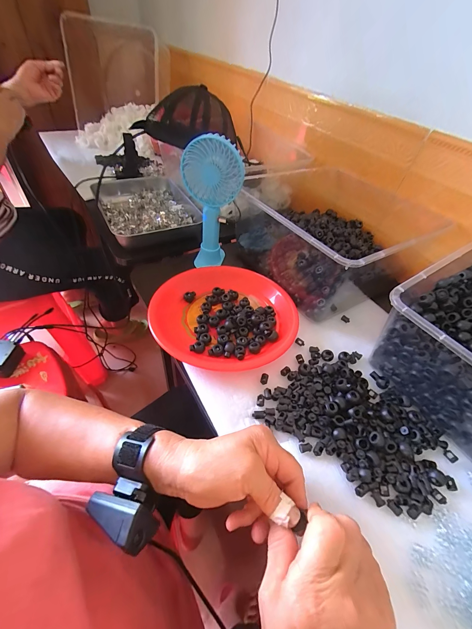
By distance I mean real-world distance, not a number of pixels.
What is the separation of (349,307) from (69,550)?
472mm

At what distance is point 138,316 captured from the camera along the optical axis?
51.51 inches

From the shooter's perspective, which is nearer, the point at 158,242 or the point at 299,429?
the point at 299,429

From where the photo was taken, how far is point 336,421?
0.328 metres

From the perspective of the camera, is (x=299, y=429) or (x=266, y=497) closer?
(x=266, y=497)

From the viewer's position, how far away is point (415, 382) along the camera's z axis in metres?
0.339

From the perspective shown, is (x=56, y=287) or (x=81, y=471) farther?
(x=56, y=287)

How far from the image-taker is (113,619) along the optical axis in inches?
8.61

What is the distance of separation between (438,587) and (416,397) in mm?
187

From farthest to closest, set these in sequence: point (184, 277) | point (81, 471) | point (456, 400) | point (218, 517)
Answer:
1. point (218, 517)
2. point (184, 277)
3. point (456, 400)
4. point (81, 471)

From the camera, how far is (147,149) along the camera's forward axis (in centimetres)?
84.6

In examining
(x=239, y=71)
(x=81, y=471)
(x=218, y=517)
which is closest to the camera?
(x=81, y=471)

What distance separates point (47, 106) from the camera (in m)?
0.806

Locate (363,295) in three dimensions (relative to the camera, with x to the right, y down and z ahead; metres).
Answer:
(0.224, -0.033, 0.467)

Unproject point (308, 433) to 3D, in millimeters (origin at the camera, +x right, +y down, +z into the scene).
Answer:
(87, 144, 320)

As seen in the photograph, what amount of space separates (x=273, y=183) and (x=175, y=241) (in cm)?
31.7

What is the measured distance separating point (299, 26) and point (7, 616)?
3.465 ft

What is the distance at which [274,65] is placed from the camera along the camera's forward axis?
749 millimetres

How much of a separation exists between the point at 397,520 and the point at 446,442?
12.3 centimetres

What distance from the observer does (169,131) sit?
0.598 metres

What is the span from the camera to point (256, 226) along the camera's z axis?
1.902ft

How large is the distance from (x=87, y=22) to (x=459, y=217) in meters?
1.076

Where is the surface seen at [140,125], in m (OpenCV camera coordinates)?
(-0.205, -0.408, 0.569)
